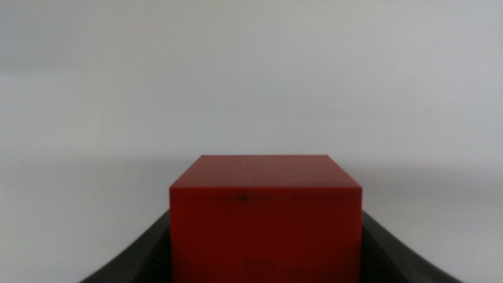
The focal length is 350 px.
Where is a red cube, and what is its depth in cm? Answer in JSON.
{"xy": [266, 208], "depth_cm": 9.0}
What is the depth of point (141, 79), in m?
0.173
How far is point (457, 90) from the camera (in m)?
0.165
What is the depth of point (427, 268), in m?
0.080
